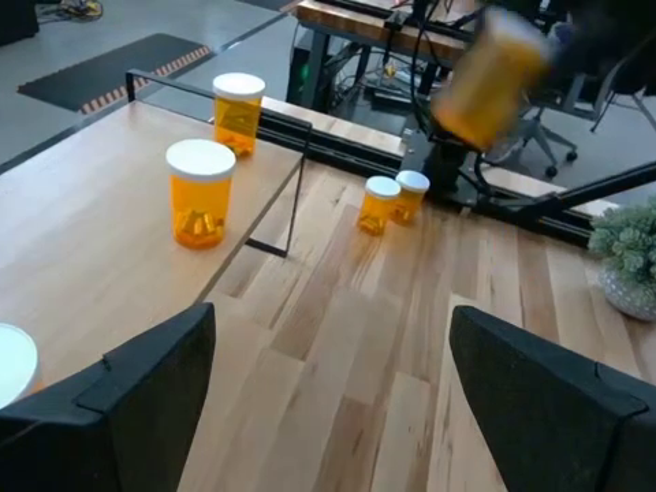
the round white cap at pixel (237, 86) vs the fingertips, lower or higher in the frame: higher
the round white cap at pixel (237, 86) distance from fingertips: 31.5 cm
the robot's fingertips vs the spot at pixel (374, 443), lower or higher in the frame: higher
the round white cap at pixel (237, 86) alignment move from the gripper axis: left by 6.7 cm, then up by 5.7 cm
